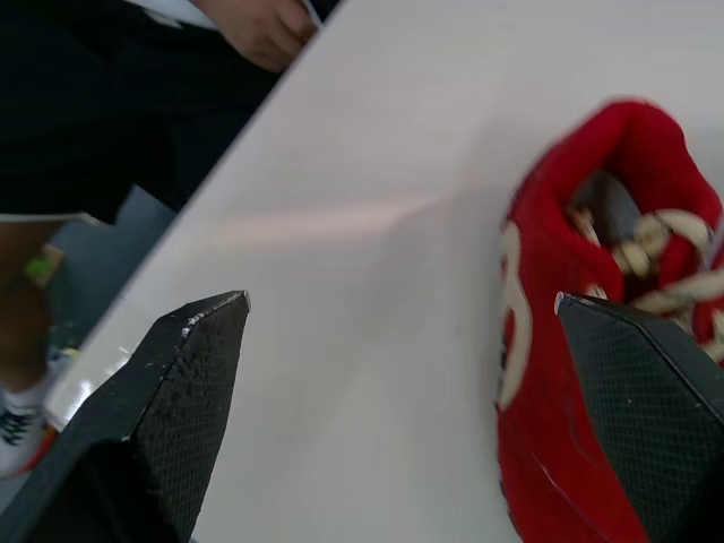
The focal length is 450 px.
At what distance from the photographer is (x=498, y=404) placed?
144 millimetres

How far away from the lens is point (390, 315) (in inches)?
6.86

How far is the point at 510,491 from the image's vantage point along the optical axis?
137mm

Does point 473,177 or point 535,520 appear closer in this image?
point 535,520

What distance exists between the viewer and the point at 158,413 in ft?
0.198

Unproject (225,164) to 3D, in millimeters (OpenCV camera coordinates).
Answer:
(-65, -49, 208)

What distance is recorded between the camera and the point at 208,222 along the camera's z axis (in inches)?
7.86

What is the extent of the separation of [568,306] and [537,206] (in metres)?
0.048

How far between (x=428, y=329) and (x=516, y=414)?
0.152 ft

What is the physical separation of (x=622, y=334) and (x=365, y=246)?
11.9 centimetres

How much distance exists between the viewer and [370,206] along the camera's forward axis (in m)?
0.190

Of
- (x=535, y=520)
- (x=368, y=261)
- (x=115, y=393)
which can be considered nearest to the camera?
(x=115, y=393)

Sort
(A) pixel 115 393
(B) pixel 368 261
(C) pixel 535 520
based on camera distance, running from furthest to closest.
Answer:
1. (B) pixel 368 261
2. (C) pixel 535 520
3. (A) pixel 115 393

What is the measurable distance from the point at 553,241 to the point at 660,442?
0.242ft

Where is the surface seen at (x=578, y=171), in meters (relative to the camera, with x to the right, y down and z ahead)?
(0.067, -0.031, 0.139)

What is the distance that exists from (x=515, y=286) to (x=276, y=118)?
13.8 cm

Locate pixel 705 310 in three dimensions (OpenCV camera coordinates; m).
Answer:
(0.088, 0.011, 0.114)

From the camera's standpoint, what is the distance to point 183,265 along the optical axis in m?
0.195

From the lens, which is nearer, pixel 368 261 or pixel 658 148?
pixel 658 148

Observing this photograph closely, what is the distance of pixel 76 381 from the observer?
0.186m

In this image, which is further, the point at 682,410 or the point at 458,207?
the point at 458,207

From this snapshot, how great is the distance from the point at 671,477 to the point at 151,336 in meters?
0.082

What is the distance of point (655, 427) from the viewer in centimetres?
6.7
